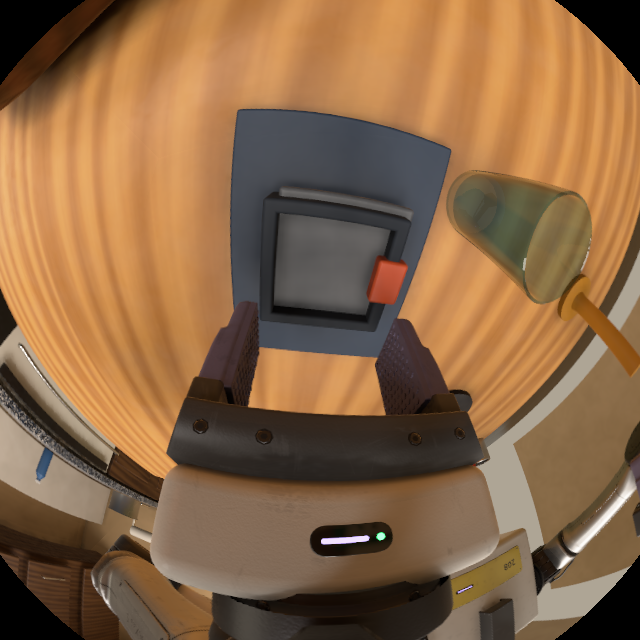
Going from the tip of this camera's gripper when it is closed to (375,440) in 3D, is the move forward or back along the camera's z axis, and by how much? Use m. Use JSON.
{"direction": "back", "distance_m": 0.071}

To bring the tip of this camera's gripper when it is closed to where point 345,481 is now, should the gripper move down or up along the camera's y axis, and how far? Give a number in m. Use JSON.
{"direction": "down", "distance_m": 0.032}

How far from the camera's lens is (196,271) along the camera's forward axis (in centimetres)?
16.5

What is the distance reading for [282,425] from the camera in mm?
60

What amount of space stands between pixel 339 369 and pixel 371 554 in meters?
0.203

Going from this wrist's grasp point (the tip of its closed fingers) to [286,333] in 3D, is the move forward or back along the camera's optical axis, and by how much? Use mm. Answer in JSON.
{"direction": "forward", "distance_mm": 61}

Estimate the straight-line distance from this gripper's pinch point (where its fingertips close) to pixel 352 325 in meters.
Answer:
0.031

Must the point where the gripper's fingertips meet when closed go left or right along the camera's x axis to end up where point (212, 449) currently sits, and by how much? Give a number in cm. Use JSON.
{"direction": "left", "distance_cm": 2.9}

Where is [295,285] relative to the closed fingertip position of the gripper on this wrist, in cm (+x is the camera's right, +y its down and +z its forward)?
(-1.7, -3.1, 1.5)

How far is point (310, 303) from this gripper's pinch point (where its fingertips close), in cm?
3.2

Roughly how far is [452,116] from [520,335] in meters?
0.248

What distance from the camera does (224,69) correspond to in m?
0.078

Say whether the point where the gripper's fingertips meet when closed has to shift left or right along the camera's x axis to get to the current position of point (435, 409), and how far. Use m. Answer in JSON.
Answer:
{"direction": "right", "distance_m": 0.042}

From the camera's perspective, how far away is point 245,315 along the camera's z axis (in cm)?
10.5

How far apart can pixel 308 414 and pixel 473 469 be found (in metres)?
0.055

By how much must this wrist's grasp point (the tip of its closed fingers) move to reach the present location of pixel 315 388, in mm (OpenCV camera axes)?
(-7, 66, 125)

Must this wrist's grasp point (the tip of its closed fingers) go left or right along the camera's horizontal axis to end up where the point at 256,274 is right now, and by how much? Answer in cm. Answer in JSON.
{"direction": "left", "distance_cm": 4.5}

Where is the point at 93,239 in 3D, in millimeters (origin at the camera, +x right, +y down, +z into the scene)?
(-202, -72, 136)

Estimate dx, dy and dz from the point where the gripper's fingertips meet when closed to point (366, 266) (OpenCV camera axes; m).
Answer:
(0.026, -0.041, 0.008)

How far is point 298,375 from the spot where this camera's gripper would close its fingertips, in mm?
122
